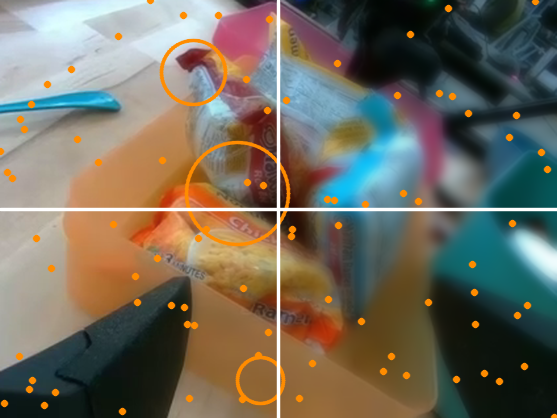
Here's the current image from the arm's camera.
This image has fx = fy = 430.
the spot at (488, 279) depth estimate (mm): 225
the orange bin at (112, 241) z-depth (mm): 170
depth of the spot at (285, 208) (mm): 278
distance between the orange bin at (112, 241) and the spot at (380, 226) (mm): 132
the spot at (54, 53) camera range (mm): 350
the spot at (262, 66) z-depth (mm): 323
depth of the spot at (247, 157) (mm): 250
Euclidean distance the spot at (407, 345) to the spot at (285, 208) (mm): 110
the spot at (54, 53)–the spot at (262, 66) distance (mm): 176
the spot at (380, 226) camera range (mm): 223
